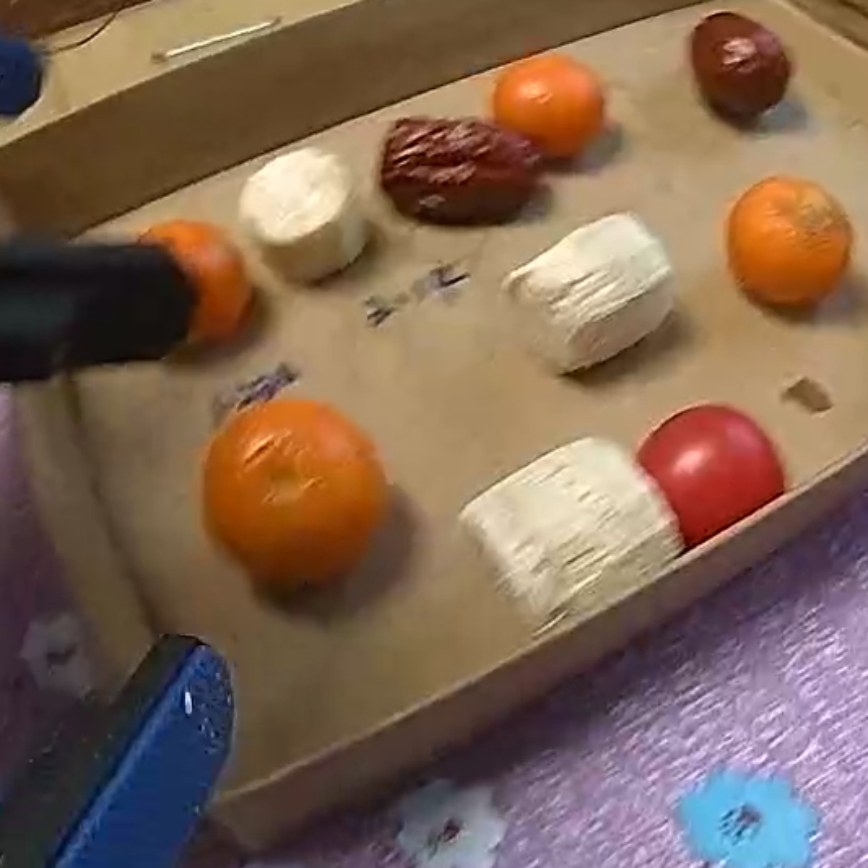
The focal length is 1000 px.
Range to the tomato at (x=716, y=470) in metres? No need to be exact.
0.19 m.

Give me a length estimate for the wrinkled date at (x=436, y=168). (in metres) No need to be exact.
0.04 m.

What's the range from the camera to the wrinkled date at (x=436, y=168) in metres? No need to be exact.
0.26 m.

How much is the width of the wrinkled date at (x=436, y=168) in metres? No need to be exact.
0.03 m.

